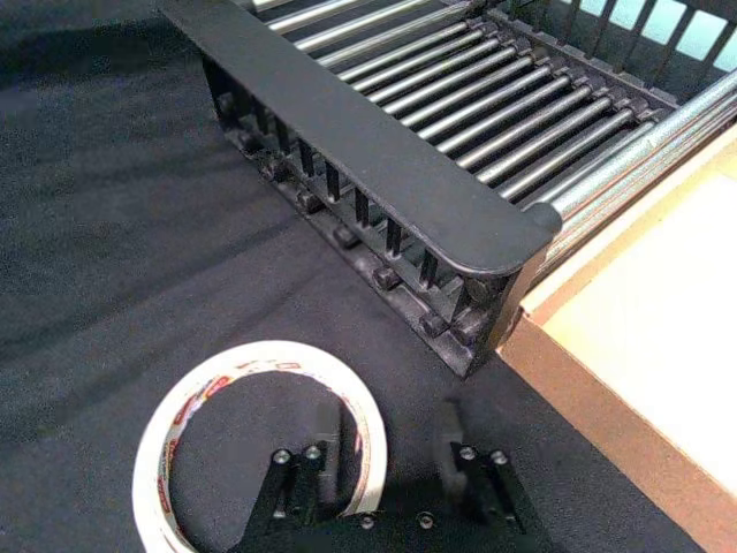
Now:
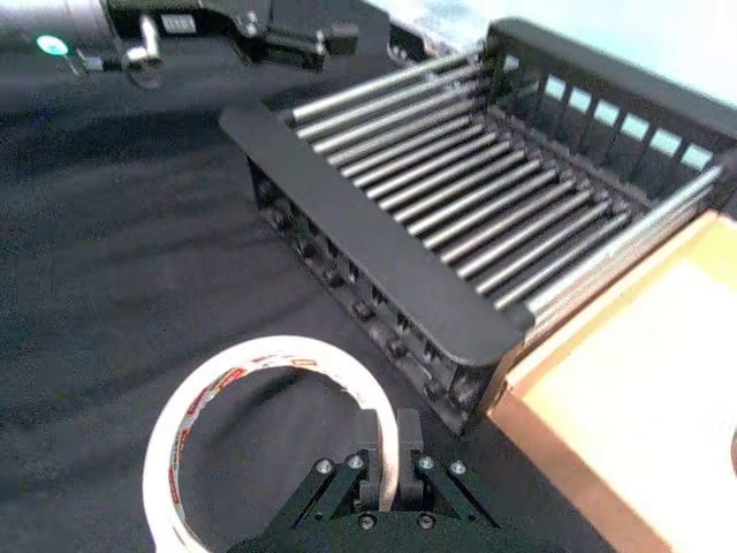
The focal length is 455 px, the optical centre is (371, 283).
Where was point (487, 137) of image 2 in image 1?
[488, 43]
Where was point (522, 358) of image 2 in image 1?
[540, 280]
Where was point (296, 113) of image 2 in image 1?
[257, 2]
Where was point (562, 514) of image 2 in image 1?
[588, 464]
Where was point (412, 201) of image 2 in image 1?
[406, 112]
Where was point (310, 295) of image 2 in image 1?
[284, 223]
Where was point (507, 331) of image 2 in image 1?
[529, 232]
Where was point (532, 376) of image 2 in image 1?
[552, 302]
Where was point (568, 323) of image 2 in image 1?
[594, 238]
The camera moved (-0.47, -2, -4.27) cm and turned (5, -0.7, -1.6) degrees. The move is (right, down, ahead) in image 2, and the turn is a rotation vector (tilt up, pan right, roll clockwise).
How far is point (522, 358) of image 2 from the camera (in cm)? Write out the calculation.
Same point in image 1: (540, 280)
Lens distortion: small
Corrected for the turn = (540, 280) rotated by (-5, 0.7, 1.6) degrees = (546, 325)
Disparity in y = 325 - 358 = -33 px
Pixels from centre = 325 - 283 = 42 px
Depth = (focal length * move down - pixels from centre * move ahead) / disparity = (455 * (-2) - 42 * (-4.27)) / (-33) = (-910 - (-179.34)) / (-33) = -730.66 / (-33) = 22.1 cm
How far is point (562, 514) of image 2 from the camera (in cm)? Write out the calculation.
Same point in image 1: (588, 464)
Lens distortion: small
Corrected for the turn = (588, 464) rotated by (-5, 0.7, 1.6) degrees = (598, 520)
Disparity in x = 598 - 562 = 36 px
Pixels from centre = 598 - 371 = 227 px
Depth = (focal length * move right - pixels from centre * move ahead) / disparity = (455 * (-0.47) - 227 * (-4.27)) / 36 = (-213.85 - (-969.29)) / 36 = 755.44 / 36 = 21.0 cm
